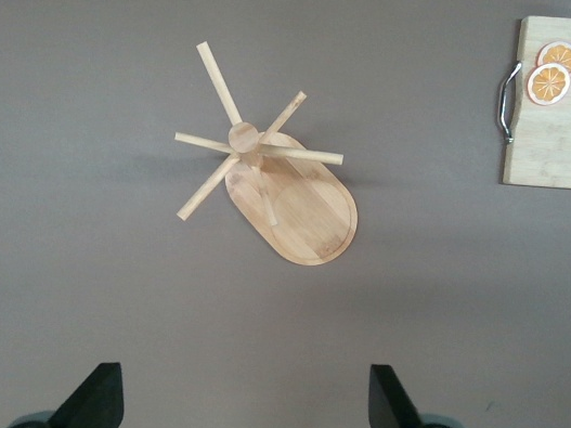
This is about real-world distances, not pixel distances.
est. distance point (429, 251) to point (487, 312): 13 centimetres
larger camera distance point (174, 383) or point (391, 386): point (174, 383)
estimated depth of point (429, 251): 64 centimetres
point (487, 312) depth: 65 centimetres
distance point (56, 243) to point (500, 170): 67 centimetres
